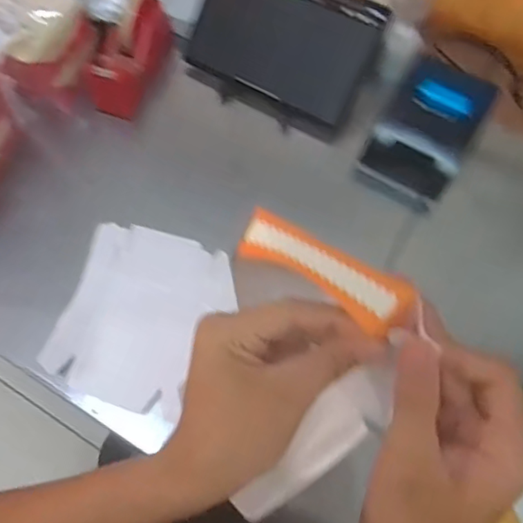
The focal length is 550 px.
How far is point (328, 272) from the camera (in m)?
0.304
